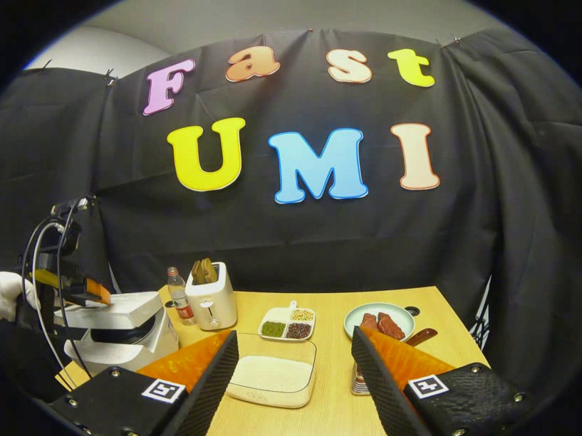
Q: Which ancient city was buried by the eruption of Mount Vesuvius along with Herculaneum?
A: Pompeii
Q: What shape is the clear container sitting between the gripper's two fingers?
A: It is roughly rectangular with rounded corners.
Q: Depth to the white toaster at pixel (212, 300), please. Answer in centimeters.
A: 54.2 centimeters.
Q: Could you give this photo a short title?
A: Cooking Table Under Colourful Letters
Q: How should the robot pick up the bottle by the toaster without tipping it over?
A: Grip it gently around the middle, keeping it upright.
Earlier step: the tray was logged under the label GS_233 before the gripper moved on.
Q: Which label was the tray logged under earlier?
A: The tray was logged under the label GS_233.
